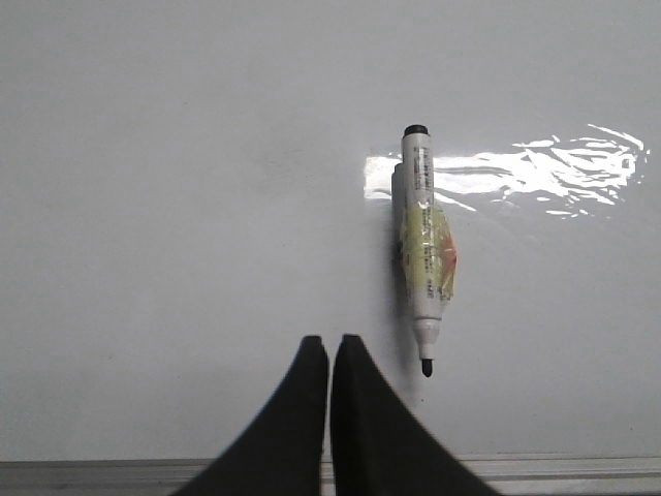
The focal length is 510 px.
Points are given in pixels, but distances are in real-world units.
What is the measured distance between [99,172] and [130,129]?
3.1cm

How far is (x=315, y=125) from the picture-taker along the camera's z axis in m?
0.306

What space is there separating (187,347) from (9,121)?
0.176 meters

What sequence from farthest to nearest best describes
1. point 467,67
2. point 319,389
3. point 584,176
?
1. point 467,67
2. point 584,176
3. point 319,389

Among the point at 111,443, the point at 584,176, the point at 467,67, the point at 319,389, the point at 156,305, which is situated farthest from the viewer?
the point at 467,67

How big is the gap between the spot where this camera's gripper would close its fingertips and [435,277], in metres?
0.142

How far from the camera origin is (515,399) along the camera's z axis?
0.819 ft

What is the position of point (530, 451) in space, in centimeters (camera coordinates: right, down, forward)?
(9.3, 10.5, 24.1)

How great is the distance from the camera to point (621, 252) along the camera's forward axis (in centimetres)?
28.0

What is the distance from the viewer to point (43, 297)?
0.865ft

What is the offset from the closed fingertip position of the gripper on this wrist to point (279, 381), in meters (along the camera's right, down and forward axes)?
(-0.025, 0.043, 0.135)

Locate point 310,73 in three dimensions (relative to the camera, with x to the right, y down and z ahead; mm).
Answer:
(-13, -96, 319)

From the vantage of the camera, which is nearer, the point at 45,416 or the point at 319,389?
the point at 319,389

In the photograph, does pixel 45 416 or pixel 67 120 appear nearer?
pixel 45 416

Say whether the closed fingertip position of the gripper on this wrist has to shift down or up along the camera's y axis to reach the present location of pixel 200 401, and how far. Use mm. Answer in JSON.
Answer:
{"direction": "down", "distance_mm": 51}

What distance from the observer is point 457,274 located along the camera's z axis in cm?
27.2

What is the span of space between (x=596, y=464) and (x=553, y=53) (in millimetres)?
239

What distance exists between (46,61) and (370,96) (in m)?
0.201

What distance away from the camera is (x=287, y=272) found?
271 millimetres

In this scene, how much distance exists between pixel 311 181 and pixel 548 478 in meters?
0.188

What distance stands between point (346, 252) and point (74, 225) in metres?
0.148

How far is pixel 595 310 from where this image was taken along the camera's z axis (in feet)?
0.876

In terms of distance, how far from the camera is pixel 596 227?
28.5 centimetres

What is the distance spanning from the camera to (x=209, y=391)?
0.813 feet

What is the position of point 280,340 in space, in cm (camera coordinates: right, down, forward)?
(-2.6, 5.7, 25.8)

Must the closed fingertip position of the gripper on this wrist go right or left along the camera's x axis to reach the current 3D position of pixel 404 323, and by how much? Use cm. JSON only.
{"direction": "right", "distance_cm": 3.8}

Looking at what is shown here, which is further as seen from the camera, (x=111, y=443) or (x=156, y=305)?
(x=156, y=305)
